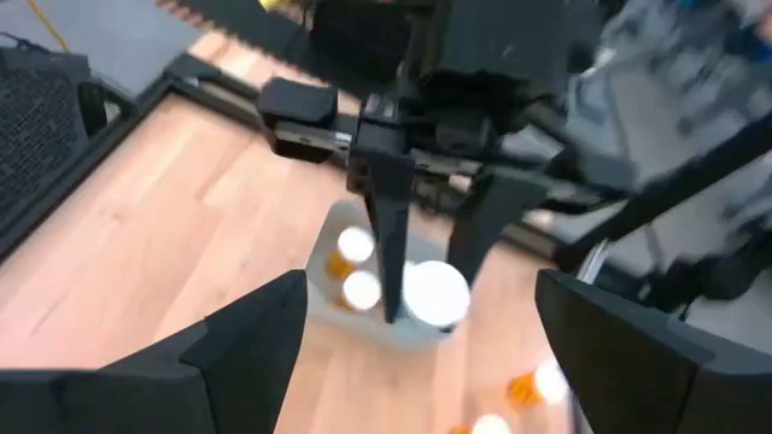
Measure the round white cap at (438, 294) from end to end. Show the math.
True span ≈ 2.7 cm
Opposite edges: (403, 294), (469, 294)
Span in pixels = 469 − 403 = 66 px
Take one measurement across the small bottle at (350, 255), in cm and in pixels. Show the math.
True span ≈ 4.0 cm
Opposite edges: (336, 242), (360, 265)
Span in pixels = √((360 − 336)² + (265 − 242)²) = 33 px
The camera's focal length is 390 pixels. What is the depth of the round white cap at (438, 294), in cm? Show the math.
Distance from the camera = focal length × true span ÷ span in pixels = 390 × 2.7 ÷ 66 = 16.0 cm
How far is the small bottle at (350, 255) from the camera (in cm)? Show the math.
Distance from the camera = focal length × true span ÷ span in pixels = 390 × 4.0 ÷ 33 = 47.3 cm
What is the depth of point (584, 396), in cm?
8.6
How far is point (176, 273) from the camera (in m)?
0.447
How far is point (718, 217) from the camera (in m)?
3.006
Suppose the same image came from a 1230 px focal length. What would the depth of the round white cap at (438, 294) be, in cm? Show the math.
Distance from the camera = focal length × true span ÷ span in pixels = 1230 × 2.7 ÷ 66 = 50.3 cm
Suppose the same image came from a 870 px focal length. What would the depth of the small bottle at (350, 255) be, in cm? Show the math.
Distance from the camera = focal length × true span ÷ span in pixels = 870 × 4.0 ÷ 33 = 105.5 cm
